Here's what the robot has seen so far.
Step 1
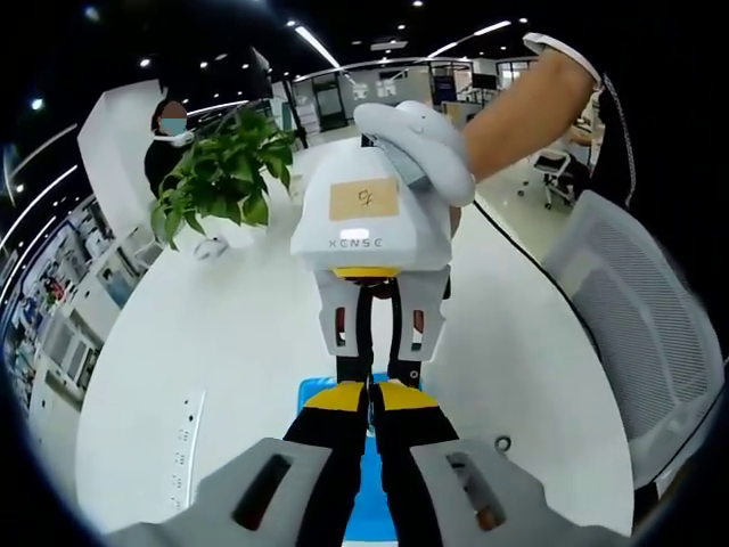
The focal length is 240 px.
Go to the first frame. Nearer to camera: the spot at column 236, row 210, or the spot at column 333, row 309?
spot at column 333, row 309
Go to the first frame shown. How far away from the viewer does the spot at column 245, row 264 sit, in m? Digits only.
0.510
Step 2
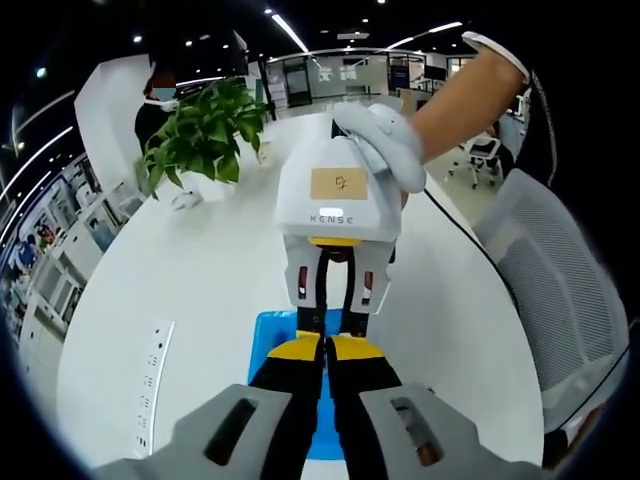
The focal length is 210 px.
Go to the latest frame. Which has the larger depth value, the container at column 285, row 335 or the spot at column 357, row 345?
container at column 285, row 335
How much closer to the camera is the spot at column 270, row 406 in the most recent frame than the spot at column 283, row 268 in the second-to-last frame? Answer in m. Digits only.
0.421
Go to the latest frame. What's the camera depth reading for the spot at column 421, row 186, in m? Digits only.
0.095
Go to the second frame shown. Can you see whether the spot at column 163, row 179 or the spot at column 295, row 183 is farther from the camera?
spot at column 163, row 179
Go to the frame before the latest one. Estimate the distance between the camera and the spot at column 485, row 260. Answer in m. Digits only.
0.381
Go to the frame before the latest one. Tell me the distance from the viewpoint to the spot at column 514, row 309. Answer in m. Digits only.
0.298
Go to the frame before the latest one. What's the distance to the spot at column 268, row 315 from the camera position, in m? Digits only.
0.379
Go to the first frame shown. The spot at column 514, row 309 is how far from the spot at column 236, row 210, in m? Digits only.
0.530
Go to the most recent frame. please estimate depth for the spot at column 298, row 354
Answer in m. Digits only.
0.085
